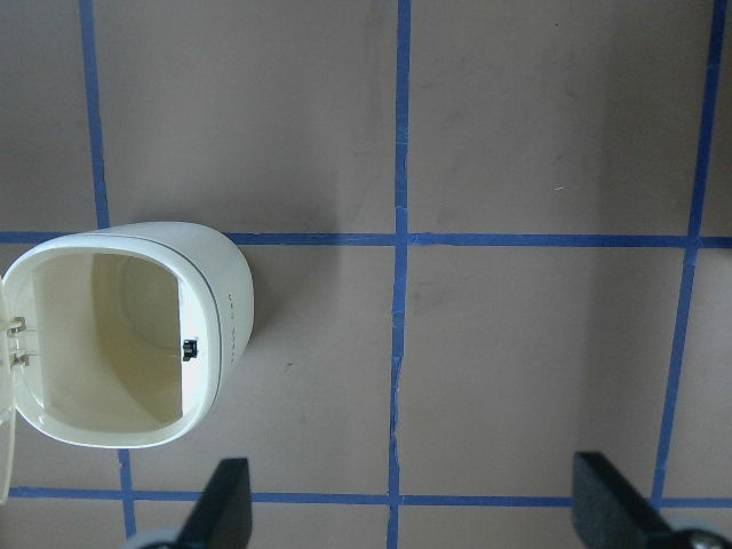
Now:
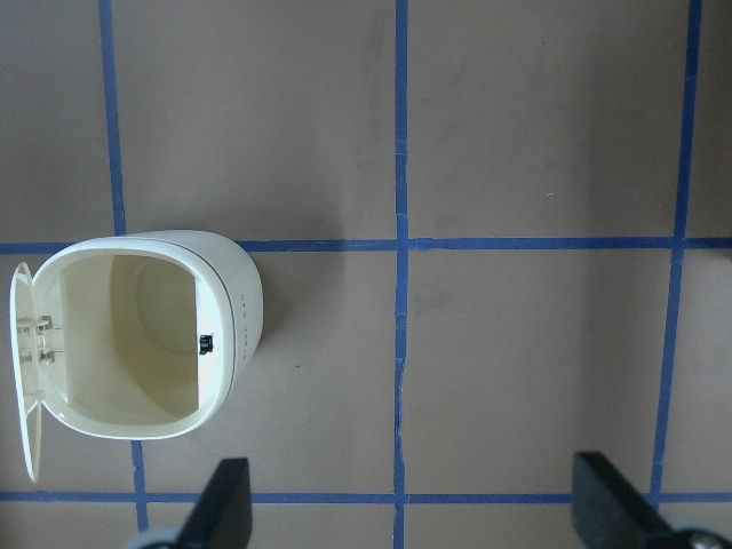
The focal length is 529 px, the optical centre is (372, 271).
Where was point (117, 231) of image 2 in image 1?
[99, 221]
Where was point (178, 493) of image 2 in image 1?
[167, 491]
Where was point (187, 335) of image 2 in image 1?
[173, 331]
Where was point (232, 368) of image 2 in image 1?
[218, 374]
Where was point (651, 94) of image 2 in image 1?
[670, 83]
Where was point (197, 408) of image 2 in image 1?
[181, 416]
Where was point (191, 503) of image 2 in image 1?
[184, 502]
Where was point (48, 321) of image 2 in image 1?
[21, 323]
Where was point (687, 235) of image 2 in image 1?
[702, 234]
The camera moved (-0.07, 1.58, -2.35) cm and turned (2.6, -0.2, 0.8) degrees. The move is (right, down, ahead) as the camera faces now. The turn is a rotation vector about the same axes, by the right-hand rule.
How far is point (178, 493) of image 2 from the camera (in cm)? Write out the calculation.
In image 1: (167, 491)
Lens distortion: small
Without the rotation = (167, 491) rotated by (-2.6, 0.2, -0.8) degrees = (168, 522)
Shift in y = 522 - 493 = 29 px
Pixels from centre = 522 - 271 = 251 px
Depth = (focal length · move down - pixels from centre · move ahead) / shift = (529 · 1.58 - 251 · (-2.35)) / 29 = (835.82 - (-589.85)) / 29 = 1425.67 / 29 = 49.2 cm
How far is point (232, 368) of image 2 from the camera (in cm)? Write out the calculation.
In image 1: (218, 374)
Lens distortion: small
Without the rotation = (218, 374) rotated by (-2.6, 0.2, -0.8) degrees = (220, 401)
Shift in y = 401 - 368 = 33 px
Pixels from centre = 401 - 271 = 130 px
Depth = (focal length · move down - pixels from centre · move ahead) / shift = (529 · 1.58 - 130 · (-2.35)) / 33 = (835.82 - (-305.5)) / 33 = 1141.32 / 33 = 34.6 cm
